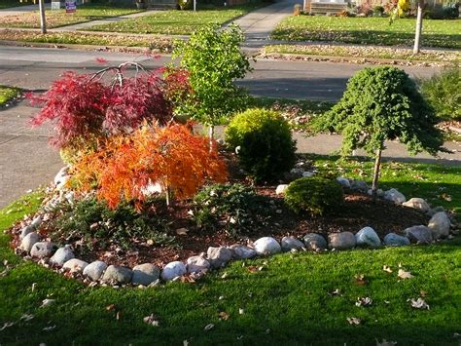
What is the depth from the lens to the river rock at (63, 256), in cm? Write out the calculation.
Edges: (49, 262), (71, 246)
Real span across the line of sight ≈ 27.7 cm
Span in pixels = √((71 - 49)² + (262 - 246)²) = 27 px
Focal length ≈ 610 px
Depth = focal length × real span / span in pixels = 610 × 27.7 / 27 = 625.8 cm
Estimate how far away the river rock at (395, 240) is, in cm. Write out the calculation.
Edges: (383, 241), (410, 241)
Real span across the line of sight ≈ 29.0 cm
Span in pixels = 410 - 383 = 27 px
Depth = focal length × real span / span in pixels = 610 × 29.0 / 27 = 655.2 cm
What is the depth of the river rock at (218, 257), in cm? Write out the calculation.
Edges: (206, 256), (232, 256)
Real span across the line of sight ≈ 26.0 cm
Span in pixels = 232 - 206 = 26 px
Depth = focal length × real span / span in pixels = 610 × 26.0 / 26 = 610.0 cm
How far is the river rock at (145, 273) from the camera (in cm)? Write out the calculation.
Edges: (132, 273), (160, 273)
Real span across the line of sight ≈ 26.8 cm
Span in pixels = 160 - 132 = 28 px
Depth = focal length × real span / span in pixels = 610 × 26.8 / 28 = 583.9 cm
